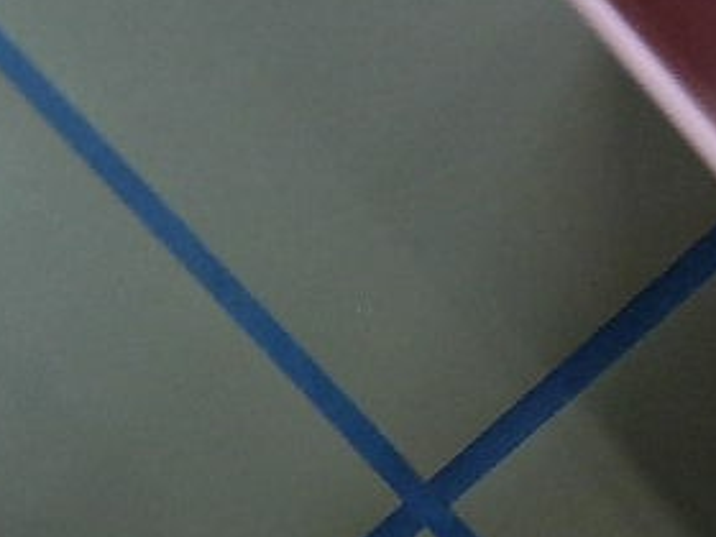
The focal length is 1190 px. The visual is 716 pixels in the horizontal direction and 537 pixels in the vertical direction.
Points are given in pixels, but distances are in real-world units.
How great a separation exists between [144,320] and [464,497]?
111 millimetres

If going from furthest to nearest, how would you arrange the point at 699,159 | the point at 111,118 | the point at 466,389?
the point at 111,118, the point at 466,389, the point at 699,159

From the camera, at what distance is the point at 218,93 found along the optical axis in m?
0.36

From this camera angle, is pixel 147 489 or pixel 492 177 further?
pixel 147 489

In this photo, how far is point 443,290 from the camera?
34.2 cm

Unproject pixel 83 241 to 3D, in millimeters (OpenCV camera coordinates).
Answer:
(-83, -8, 373)

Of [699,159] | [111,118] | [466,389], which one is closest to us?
[699,159]

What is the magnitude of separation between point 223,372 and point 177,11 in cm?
10.7

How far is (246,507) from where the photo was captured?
36.6cm

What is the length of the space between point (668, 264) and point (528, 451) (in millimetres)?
67

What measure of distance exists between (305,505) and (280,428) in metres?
0.03

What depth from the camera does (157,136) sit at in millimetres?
363

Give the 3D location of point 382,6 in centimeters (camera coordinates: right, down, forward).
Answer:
(0.7, -7.3, 34.0)

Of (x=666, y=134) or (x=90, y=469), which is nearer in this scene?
(x=666, y=134)

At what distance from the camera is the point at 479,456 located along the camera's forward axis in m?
0.34

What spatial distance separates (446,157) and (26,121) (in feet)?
0.43

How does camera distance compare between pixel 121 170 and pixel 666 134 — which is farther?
pixel 121 170

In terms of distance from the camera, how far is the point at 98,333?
37.4 cm

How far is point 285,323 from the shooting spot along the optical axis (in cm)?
35.7

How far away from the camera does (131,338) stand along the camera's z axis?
14.61 inches

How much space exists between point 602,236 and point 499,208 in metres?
0.03

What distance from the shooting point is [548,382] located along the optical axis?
0.34m

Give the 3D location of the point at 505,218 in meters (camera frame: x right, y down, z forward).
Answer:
(0.042, -0.014, 0.335)
